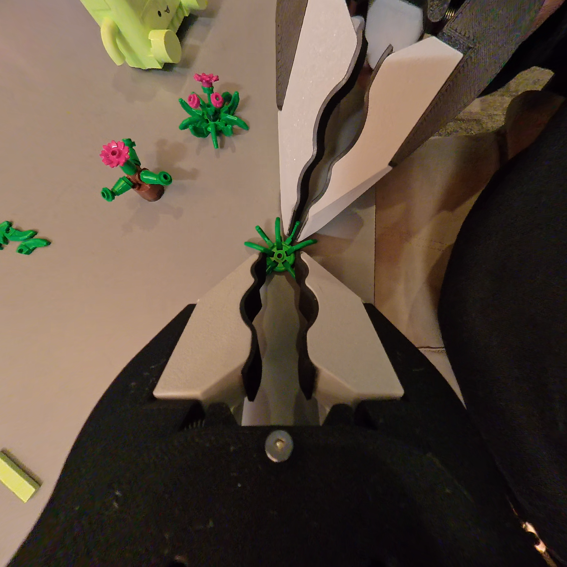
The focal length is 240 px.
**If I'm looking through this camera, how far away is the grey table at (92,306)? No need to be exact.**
15 cm

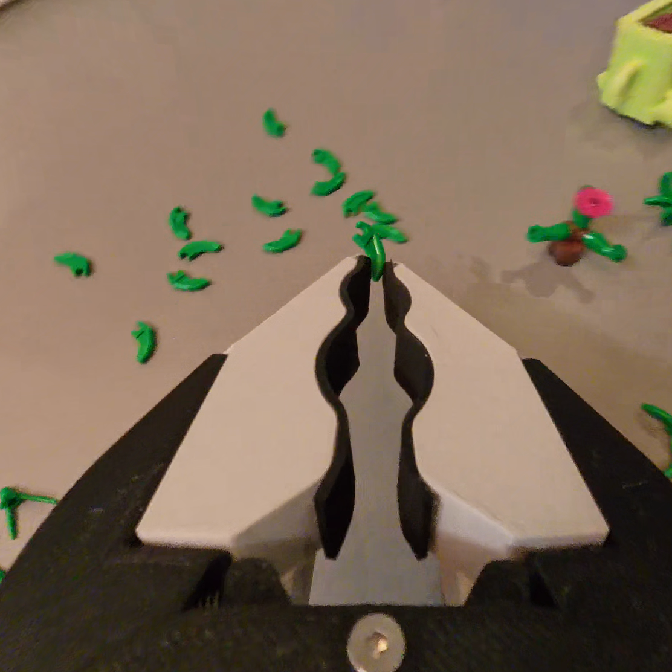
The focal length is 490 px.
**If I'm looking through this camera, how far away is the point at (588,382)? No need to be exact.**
19 cm

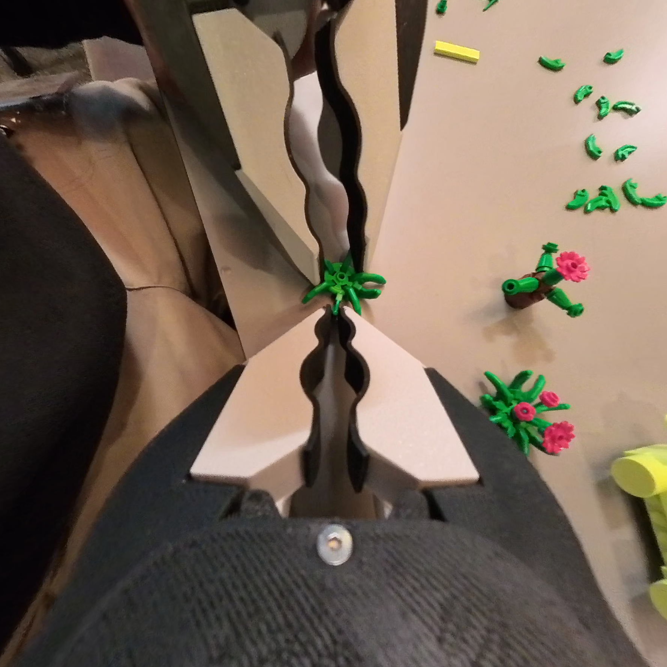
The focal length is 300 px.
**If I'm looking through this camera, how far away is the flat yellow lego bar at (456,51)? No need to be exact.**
21 cm

